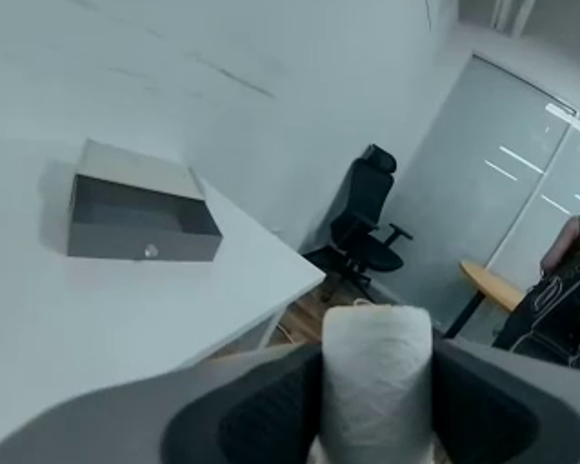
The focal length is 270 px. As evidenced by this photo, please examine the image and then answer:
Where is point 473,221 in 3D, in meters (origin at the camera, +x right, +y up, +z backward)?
(1.640, 0.082, -2.098)

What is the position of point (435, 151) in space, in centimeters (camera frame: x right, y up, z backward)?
(130.2, 74.1, -218.7)

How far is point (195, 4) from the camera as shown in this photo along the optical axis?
0.561 m

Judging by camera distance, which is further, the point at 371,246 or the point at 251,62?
the point at 371,246

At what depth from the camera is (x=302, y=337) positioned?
59.41 inches

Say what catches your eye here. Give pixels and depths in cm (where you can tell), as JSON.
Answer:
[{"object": "box", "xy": [140, 224]}, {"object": "roll", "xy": [375, 392], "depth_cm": 7.8}]

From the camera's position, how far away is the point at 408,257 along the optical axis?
2473 mm

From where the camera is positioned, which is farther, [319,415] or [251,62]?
[251,62]

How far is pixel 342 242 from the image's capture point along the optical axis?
7.041ft

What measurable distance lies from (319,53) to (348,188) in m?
1.365

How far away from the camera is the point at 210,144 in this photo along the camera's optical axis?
91.7 cm

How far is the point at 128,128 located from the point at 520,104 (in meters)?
2.763

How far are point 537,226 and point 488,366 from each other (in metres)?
2.717

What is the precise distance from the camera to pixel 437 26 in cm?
155.2

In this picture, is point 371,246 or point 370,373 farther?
point 371,246

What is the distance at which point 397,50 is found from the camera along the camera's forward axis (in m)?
1.399

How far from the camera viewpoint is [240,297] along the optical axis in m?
0.450

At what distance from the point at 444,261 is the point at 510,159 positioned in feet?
3.759
